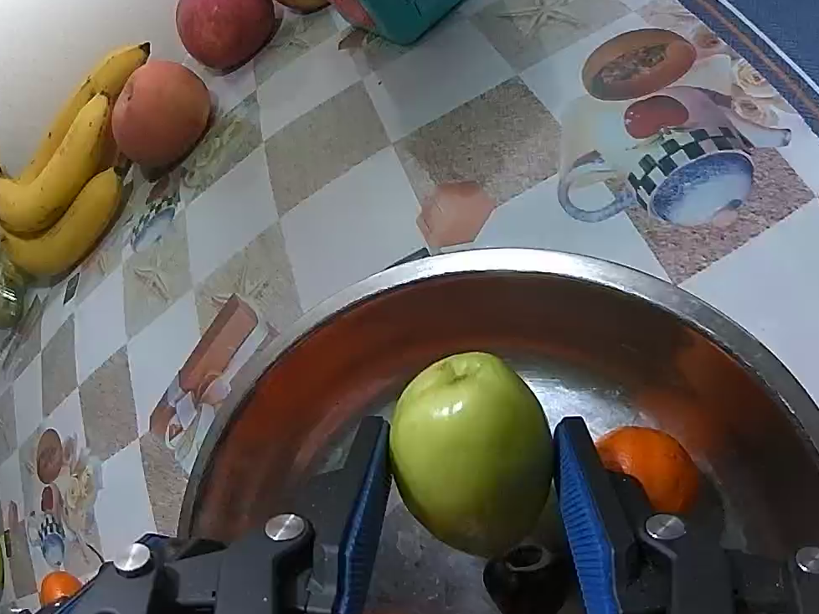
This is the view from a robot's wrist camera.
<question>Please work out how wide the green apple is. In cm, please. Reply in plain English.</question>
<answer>I'd estimate 3.6 centimeters.</answer>
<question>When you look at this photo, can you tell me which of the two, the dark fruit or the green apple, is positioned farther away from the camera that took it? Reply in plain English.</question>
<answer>The dark fruit, it's more distant.</answer>
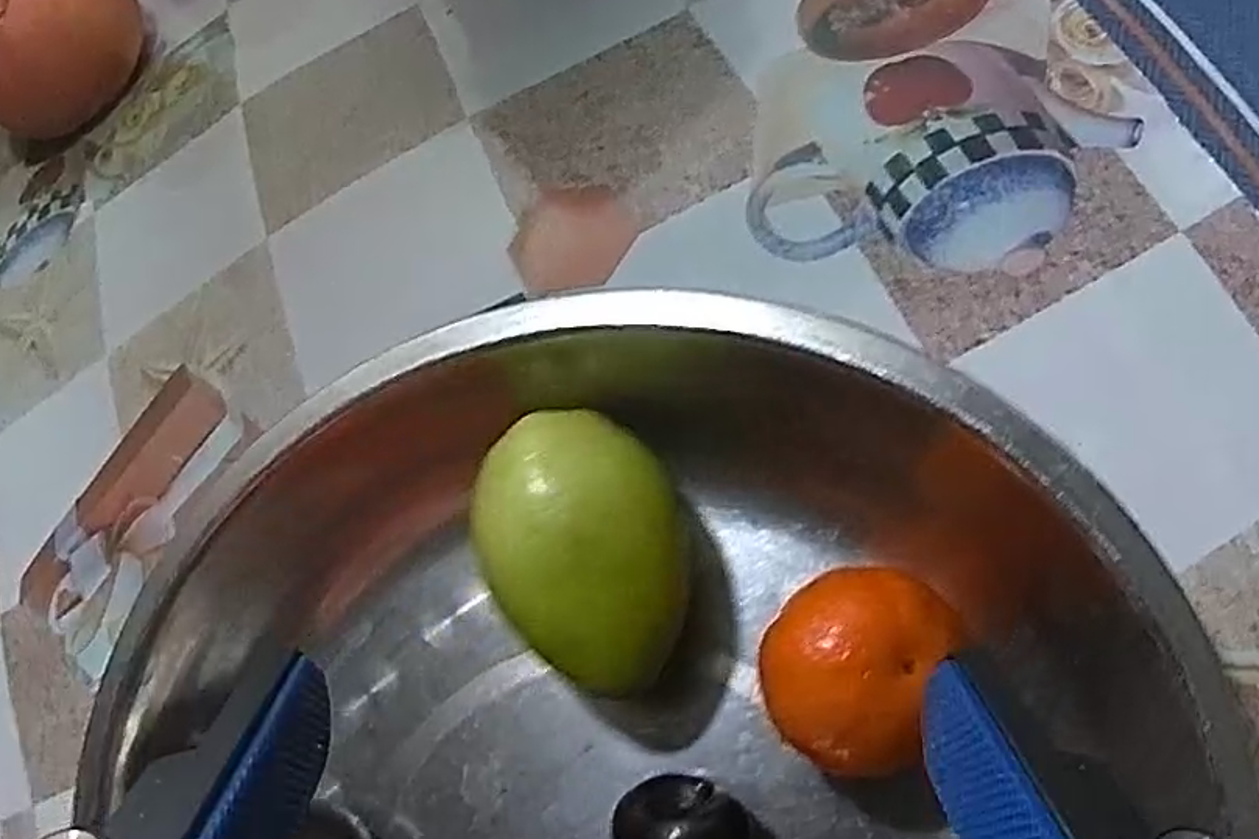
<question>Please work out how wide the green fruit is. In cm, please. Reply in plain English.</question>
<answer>I'd estimate 5.0 centimeters.</answer>
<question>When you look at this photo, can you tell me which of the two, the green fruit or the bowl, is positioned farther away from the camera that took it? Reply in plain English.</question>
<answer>The green fruit, it's more distant.</answer>
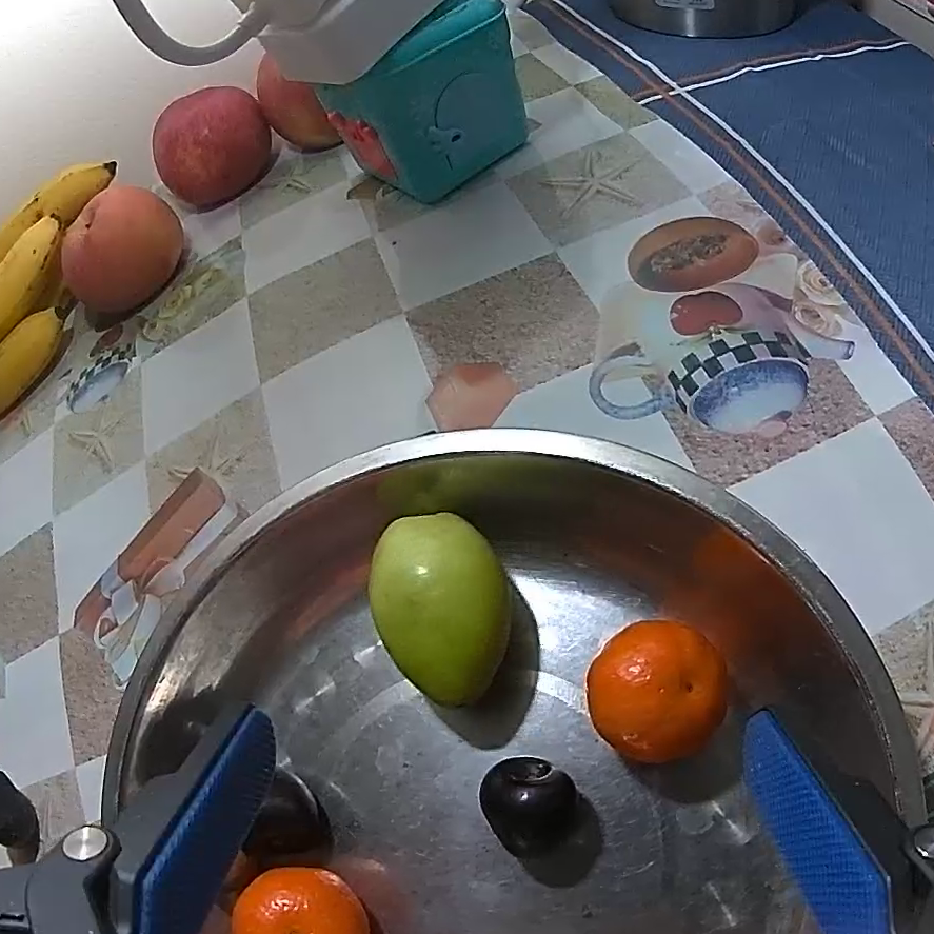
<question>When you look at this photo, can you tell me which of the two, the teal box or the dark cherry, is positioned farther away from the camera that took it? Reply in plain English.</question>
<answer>The teal box, it's more distant.</answer>
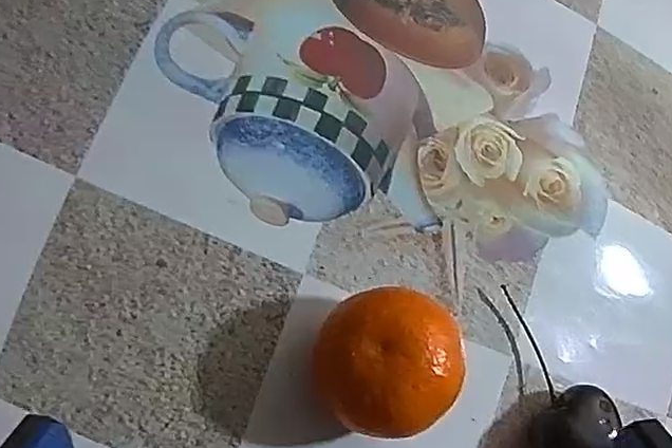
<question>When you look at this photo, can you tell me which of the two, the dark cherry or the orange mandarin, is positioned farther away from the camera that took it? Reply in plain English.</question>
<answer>The dark cherry, it's more distant.</answer>
